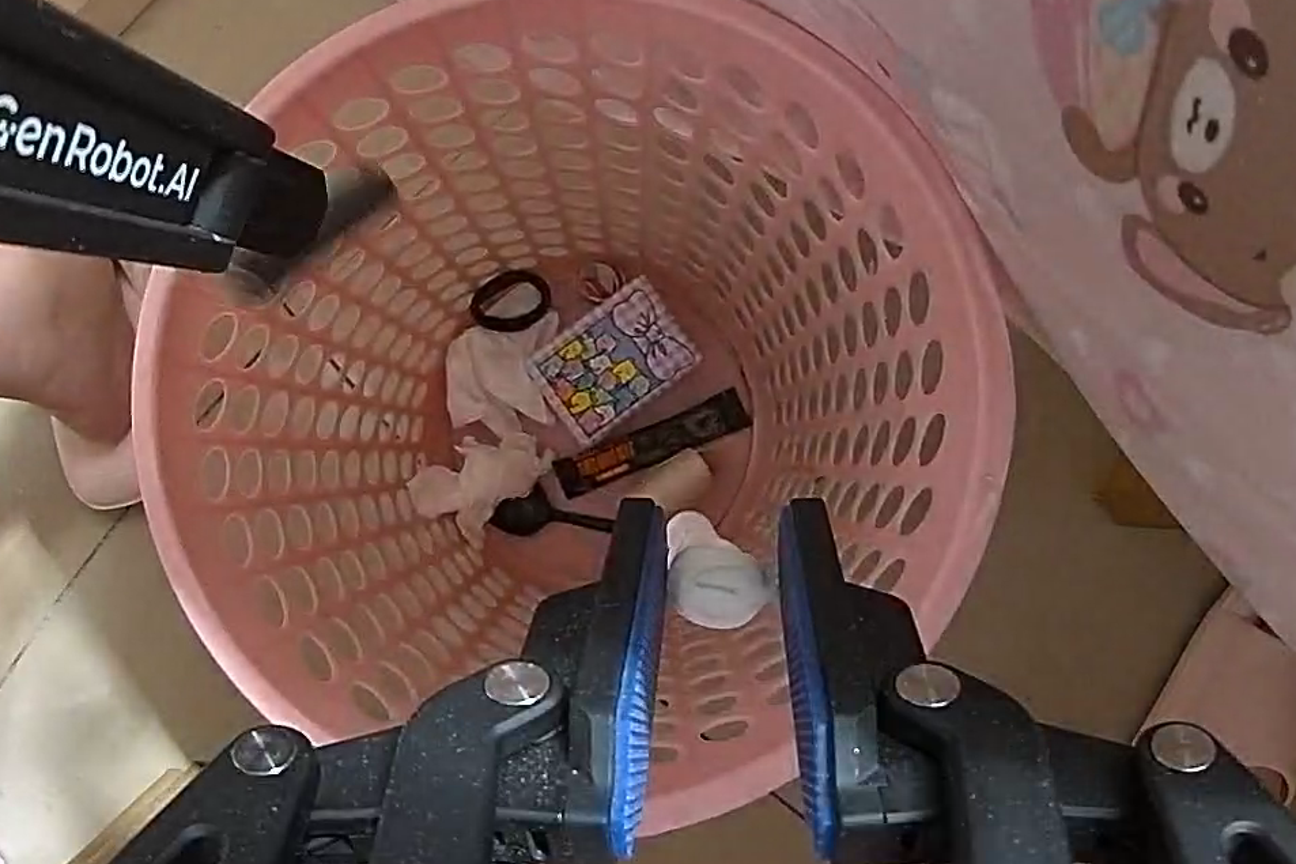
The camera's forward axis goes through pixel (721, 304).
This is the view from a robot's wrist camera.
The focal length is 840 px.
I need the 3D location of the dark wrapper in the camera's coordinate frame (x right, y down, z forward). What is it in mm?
-35, 69, 410
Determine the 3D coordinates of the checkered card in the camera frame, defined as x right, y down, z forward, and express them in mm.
-54, 25, 401
